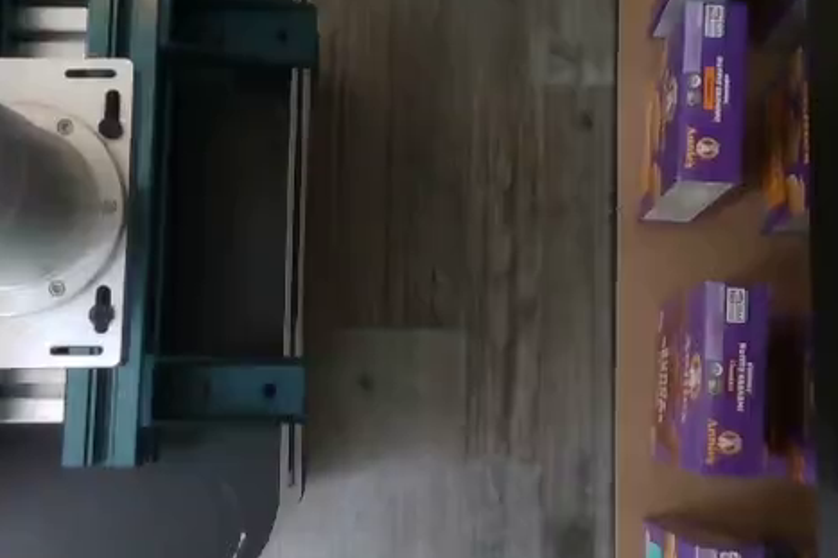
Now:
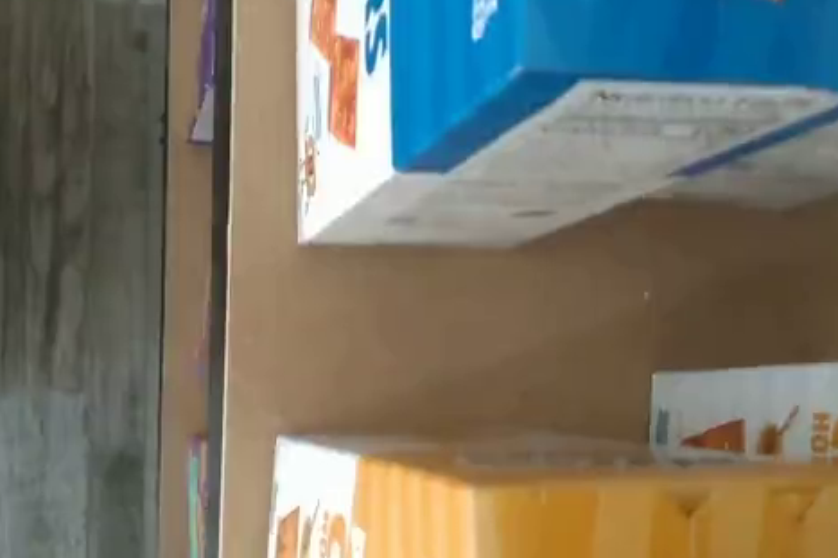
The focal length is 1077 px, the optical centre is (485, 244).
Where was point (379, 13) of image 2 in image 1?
out of view
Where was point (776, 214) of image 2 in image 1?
out of view
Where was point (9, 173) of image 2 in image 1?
[470, 252]
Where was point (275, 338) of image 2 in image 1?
out of view
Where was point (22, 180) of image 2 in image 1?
[481, 259]
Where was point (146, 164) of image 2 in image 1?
[591, 241]
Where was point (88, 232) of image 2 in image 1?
[540, 308]
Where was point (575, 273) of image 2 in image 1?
out of view
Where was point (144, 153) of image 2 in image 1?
[589, 230]
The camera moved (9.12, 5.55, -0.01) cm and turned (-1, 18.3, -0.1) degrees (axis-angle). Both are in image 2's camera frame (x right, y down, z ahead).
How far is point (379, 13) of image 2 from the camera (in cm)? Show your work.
Same point in image 1: out of view, so can't triangulate
Estimated depth ≈ 23.5 cm
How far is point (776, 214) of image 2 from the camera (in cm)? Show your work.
Same point in image 1: out of view, so can't triangulate
Estimated depth ≈ 40.3 cm
